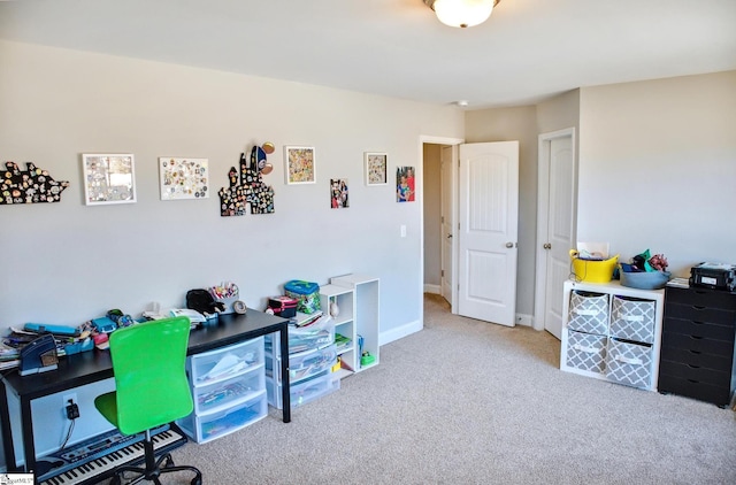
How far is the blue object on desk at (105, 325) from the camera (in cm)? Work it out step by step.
Edges: (91, 325), (117, 325)
Real size: about 14.8 cm
Apparent size = 117 - 91 = 26 px
Focal length: about 480 px
Distance from the camera = focal length * real size / apparent size = 480 * 14.8 / 26 = 273.2 cm
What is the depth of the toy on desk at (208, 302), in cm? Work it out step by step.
Edges: (186, 294), (225, 310)
Real size: about 28.0 cm
Apparent size = sqrt((225 - 186)^2 + (310 - 294)^2) = 42 px
Distance from the camera = focal length * real size / apparent size = 480 * 28.0 / 42 = 320.0 cm
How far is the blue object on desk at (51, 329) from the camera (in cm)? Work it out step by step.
Edges: (23, 327), (80, 331)
Real size: about 30.0 cm
Apparent size = sqrt((80 - 23)^2 + (331 - 327)^2) = 57 px
Distance from the camera = focal length * real size / apparent size = 480 * 30.0 / 57 = 252.6 cm
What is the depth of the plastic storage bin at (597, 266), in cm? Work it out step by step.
Edges: (570, 257), (618, 263)
Real size: about 39.2 cm
Apparent size = sqrt((618 - 570)^2 + (263 - 257)^2) = 48 px
Distance from the camera = focal length * real size / apparent size = 480 * 39.2 / 48 = 392.0 cm
